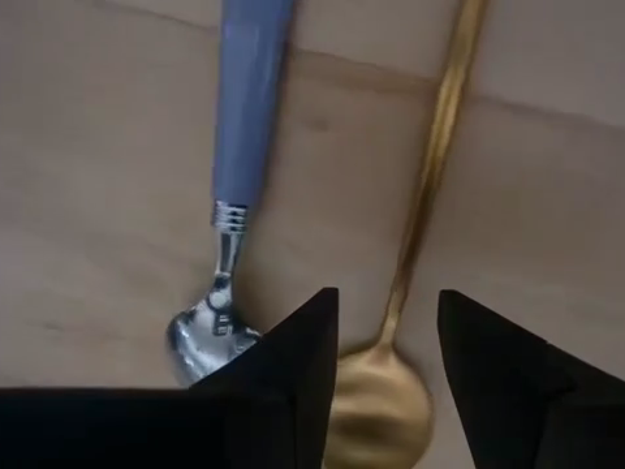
**With respect to the gripper, is the pale blue handle at (245,130) located on the left or on the right?**
left

**Measured only along the gripper's pointing direction, how far away from the fingertips is the pale blue handle at (245,130) (metres)? A rough figure will do.**
The pale blue handle at (245,130) is 0.02 m ahead.

**how much do i slide the jaws over and up or down so they're lined up on the bowl at (375,404)
I need it in metres. A rough figure will do.**
Move 0.00 m left and 0.04 m down to align with the bowl at (375,404).

**How far must the end effector move forward until its tips are level with the bowl at (375,404) (metres)? A rough figure will do.**
About 0.01 m.

**Figure out if the end effector must move up or down in its own image frame to point at the pale blue handle at (245,130).**
The answer is up.

